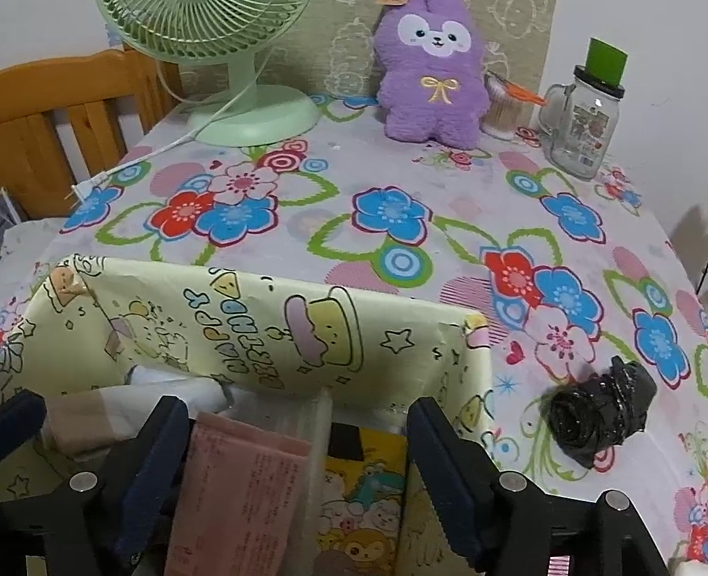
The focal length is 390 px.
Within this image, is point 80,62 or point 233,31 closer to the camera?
point 233,31

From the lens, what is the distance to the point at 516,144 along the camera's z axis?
483 millimetres

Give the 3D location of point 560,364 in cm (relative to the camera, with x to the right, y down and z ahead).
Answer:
(15.3, 5.3, 25.2)

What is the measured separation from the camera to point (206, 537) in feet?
0.336

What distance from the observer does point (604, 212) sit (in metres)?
0.401

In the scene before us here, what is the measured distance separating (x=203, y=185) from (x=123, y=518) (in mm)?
352

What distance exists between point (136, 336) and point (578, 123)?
51.9 centimetres

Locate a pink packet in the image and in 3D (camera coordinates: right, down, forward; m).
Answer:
(236, 515), at (-0.036, 0.074, 0.107)

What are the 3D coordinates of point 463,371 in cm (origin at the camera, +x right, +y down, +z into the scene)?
(4.2, 3.1, 14.1)

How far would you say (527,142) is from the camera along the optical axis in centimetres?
49.6

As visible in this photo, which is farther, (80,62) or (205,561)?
(80,62)

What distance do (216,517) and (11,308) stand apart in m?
0.284

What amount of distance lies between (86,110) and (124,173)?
30.7 cm

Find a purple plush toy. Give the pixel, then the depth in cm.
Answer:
(432, 73), 39.7 cm

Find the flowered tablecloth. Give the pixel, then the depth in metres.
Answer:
(394, 212), 0.348 metres

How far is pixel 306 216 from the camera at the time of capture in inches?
13.15

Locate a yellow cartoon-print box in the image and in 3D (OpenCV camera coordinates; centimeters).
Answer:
[299, 325], at (-2.2, 1.6, 15.8)

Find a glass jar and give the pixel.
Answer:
[583, 123]

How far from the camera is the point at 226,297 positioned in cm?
15.3

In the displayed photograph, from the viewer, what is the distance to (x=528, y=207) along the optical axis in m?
0.379

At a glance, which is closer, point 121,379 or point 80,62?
point 121,379

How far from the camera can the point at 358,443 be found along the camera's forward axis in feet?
0.561

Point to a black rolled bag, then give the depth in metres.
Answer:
[599, 414], 0.193 metres
